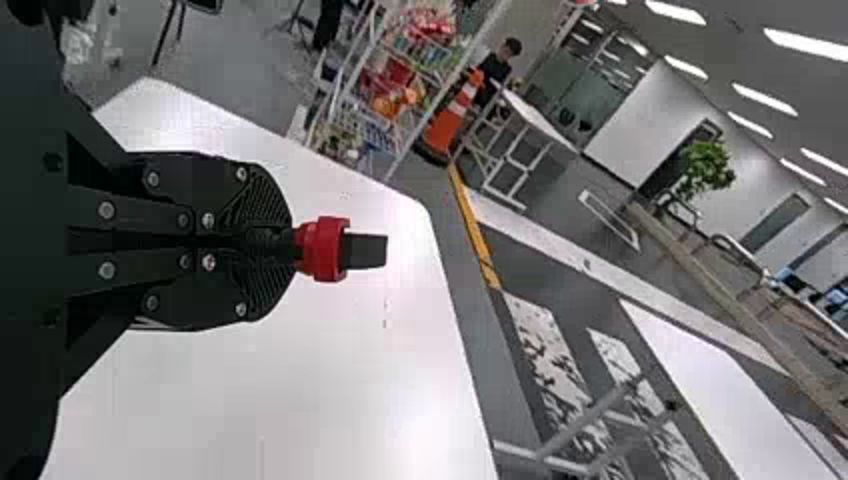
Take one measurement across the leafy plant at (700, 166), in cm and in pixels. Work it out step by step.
Physical span ≈ 75.8 cm
Opposite edges: (693, 145), (708, 191)
Span in pixels = √((708 − 693)² + (191 − 145)²) = 48 px
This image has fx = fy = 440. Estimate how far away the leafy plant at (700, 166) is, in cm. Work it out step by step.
Distance from the camera = focal length × physical span ÷ span in pixels = 440 × 75.8 ÷ 48 = 694.8 cm
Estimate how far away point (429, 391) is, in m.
0.562
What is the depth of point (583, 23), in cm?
659.0
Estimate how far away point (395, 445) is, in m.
0.472
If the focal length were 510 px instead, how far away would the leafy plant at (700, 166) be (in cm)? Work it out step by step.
Distance from the camera = focal length × physical span ÷ span in pixels = 510 × 75.8 ÷ 48 = 805.4 cm
